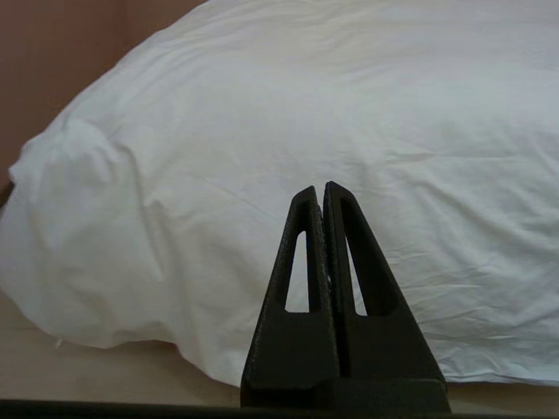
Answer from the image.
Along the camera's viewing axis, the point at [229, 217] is 20.0 in out.
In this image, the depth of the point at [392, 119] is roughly 20.1 in.
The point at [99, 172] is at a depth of 20.6 in.
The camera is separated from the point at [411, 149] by 19.9 in.
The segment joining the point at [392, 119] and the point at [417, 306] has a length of 10.5 in.
